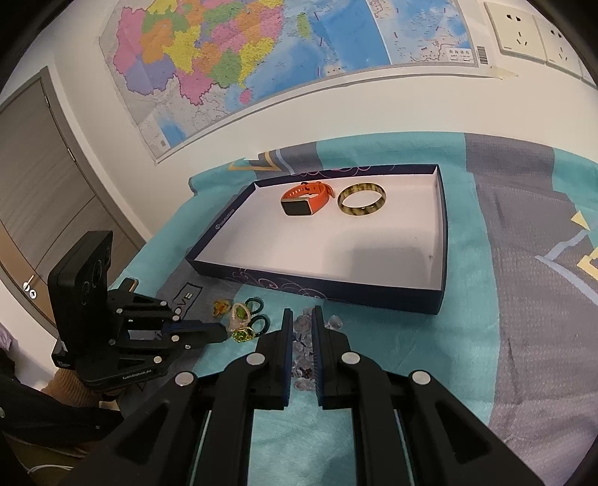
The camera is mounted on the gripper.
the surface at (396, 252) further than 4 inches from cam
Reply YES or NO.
YES.
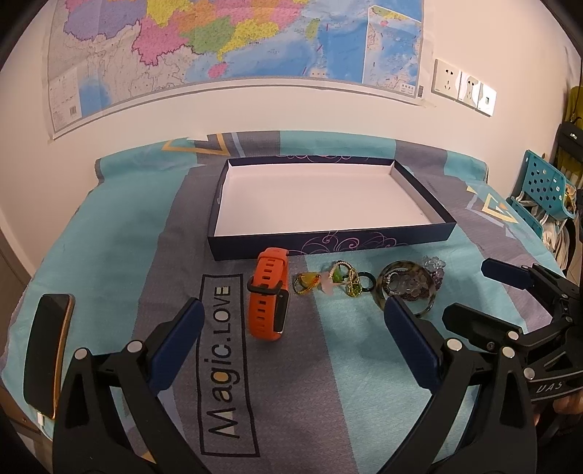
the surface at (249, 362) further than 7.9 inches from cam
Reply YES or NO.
NO.
